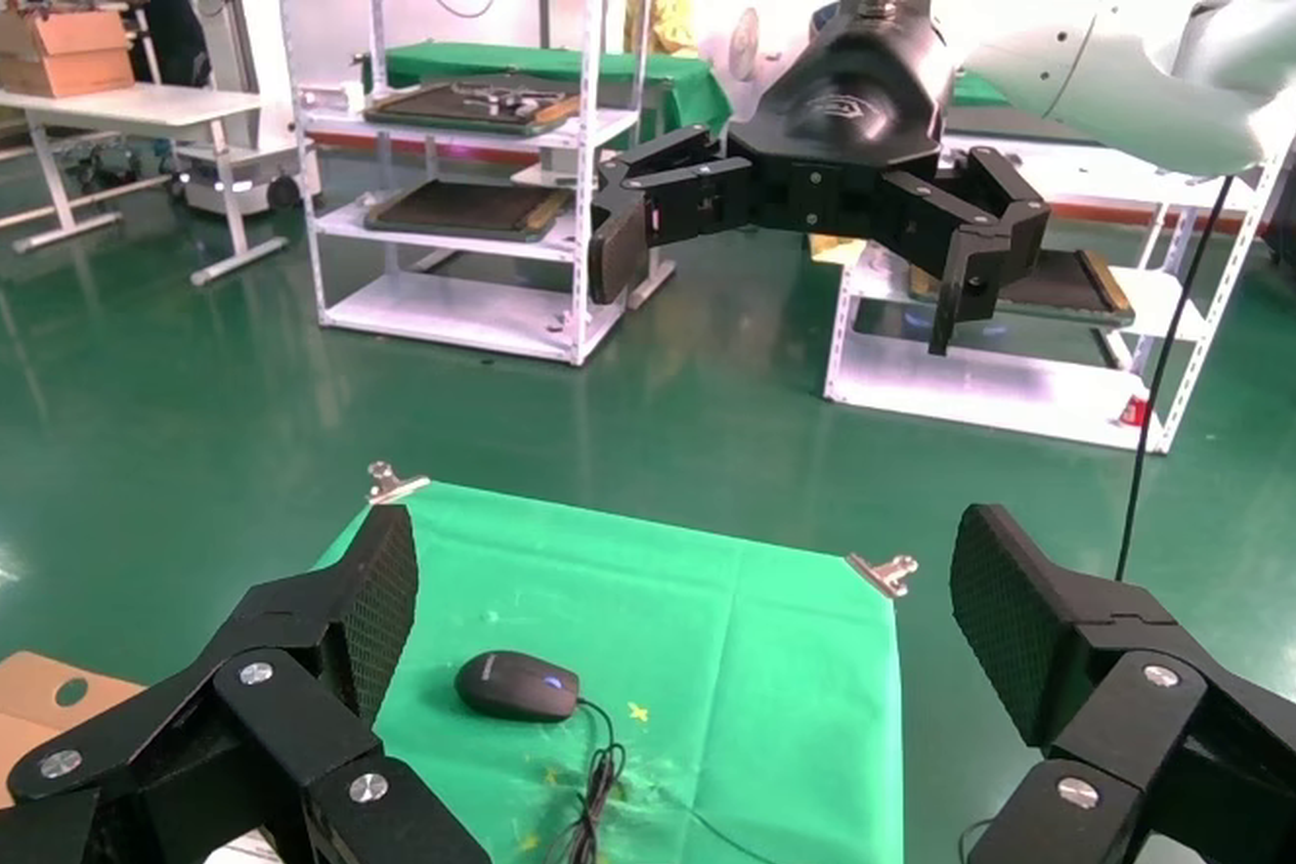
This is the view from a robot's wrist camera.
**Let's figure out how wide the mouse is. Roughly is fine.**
5cm or so.

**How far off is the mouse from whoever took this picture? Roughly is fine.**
Close to 67cm.

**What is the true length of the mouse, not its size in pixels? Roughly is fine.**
About 10cm.

